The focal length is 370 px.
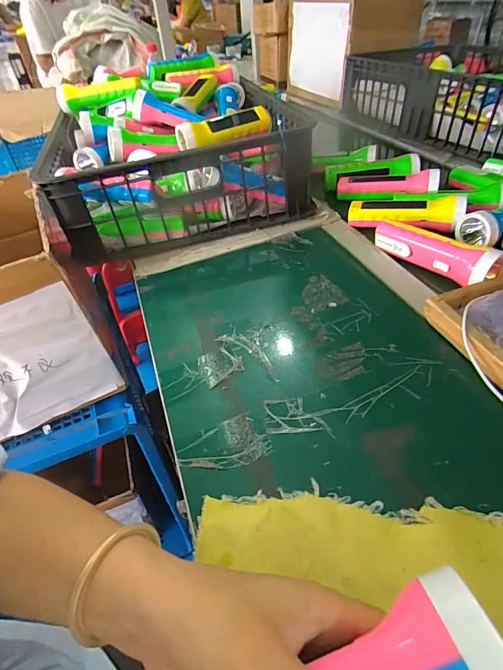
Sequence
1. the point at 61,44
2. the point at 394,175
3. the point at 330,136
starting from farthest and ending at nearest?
the point at 61,44 → the point at 330,136 → the point at 394,175

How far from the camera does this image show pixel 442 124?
769 millimetres

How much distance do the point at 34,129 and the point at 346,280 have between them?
1.149 meters

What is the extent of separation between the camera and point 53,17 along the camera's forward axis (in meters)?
1.633

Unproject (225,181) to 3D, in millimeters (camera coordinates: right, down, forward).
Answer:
(-39, -228, 555)

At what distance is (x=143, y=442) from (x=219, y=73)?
76.8cm

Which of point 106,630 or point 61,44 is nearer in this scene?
point 106,630

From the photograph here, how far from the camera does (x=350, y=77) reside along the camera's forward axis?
37.79 inches

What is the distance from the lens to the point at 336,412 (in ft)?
1.121

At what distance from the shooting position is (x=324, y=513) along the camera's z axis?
0.916ft

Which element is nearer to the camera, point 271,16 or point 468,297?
point 468,297

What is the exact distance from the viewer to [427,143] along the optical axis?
2.632 feet

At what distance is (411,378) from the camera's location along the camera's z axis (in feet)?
1.181

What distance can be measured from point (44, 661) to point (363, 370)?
0.356m

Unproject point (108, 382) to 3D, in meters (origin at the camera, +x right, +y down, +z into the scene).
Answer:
(-0.226, 0.075, 0.595)

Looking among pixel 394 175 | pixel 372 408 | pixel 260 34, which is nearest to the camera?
pixel 372 408

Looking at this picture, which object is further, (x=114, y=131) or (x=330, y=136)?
(x=330, y=136)

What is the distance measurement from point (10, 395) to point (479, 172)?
81.9cm

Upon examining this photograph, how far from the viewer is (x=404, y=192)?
1.996 feet

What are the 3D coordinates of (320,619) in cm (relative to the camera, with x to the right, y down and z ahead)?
(3.0, 12.4, 16.3)

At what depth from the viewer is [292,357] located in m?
0.400

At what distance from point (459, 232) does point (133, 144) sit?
1.710ft

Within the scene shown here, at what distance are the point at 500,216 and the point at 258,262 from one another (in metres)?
0.332
